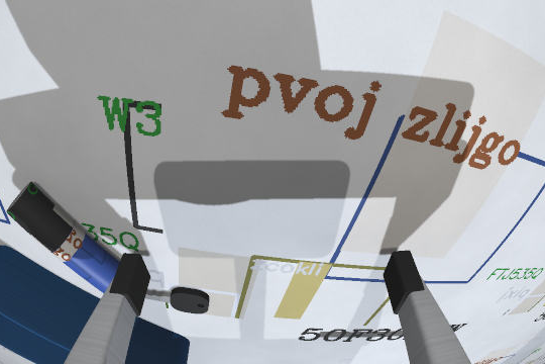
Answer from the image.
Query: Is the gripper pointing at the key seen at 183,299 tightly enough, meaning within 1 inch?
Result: No.
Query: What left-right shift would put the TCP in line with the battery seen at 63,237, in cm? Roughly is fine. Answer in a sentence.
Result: In the left-right direction, the battery seen at 63,237 is displaced from the claw by 9 centimetres to the left.
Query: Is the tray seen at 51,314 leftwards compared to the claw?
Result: Yes.
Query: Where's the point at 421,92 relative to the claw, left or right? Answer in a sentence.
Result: To bring the tool in line with the point at 421,92, nudge it right.
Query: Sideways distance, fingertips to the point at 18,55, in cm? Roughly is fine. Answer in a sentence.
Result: To line the gripper up with the point at 18,55, it needs to move 9 centimetres to the left.
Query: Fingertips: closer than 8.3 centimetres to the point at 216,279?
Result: Yes.
